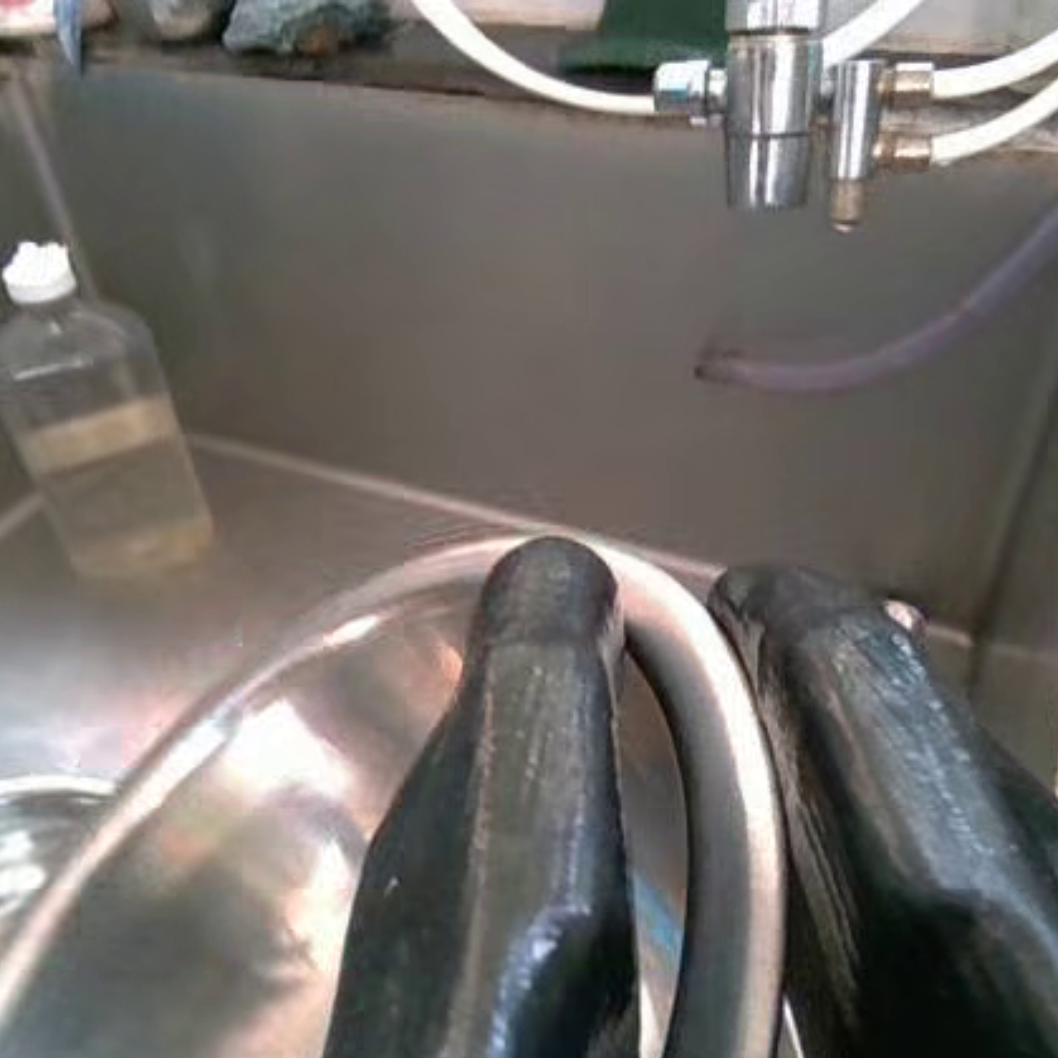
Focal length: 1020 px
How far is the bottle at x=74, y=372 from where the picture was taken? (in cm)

About 46.3 centimetres from the camera.

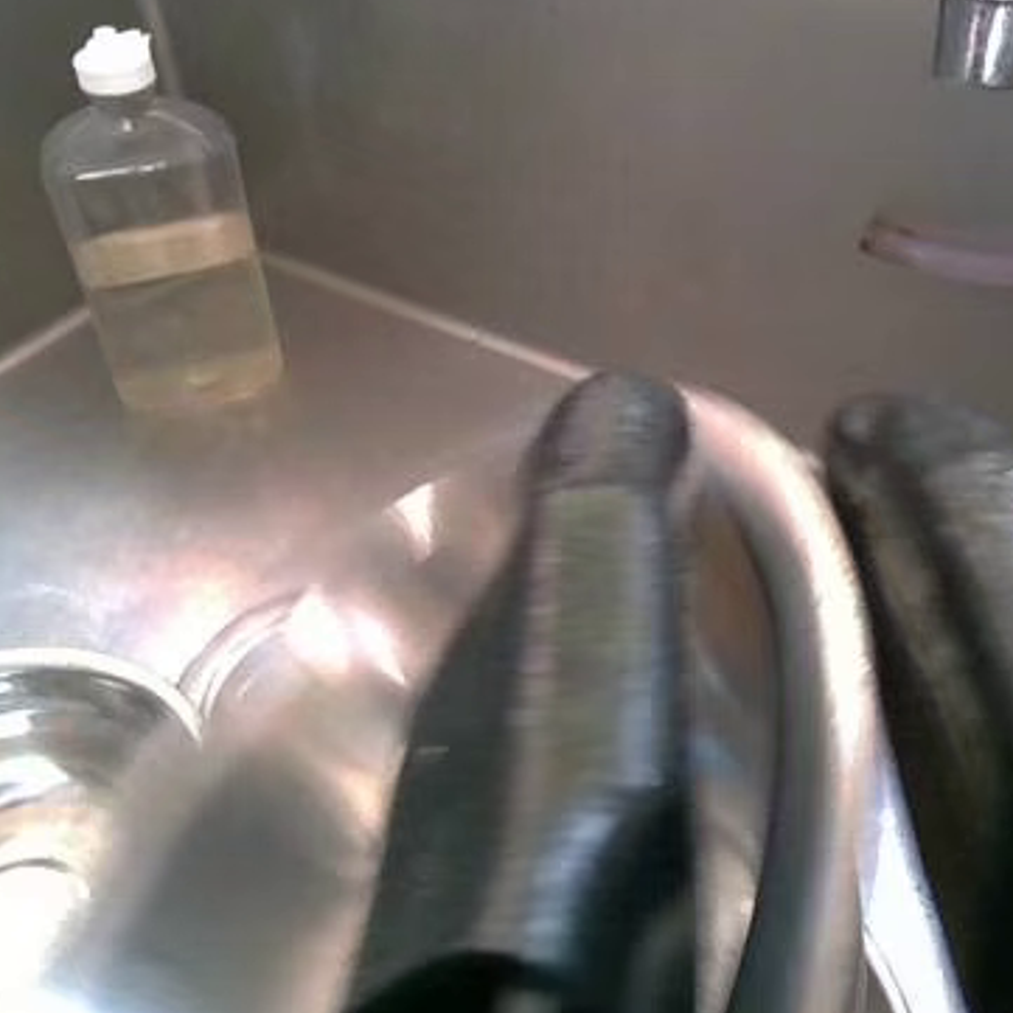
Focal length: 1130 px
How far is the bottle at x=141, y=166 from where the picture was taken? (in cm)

About 44.4 centimetres from the camera.

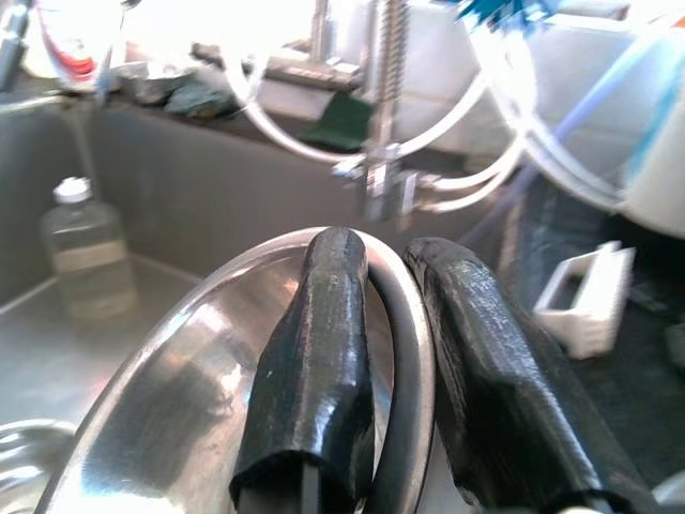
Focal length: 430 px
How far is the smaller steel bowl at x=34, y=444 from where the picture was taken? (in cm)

About 34.6 centimetres from the camera.

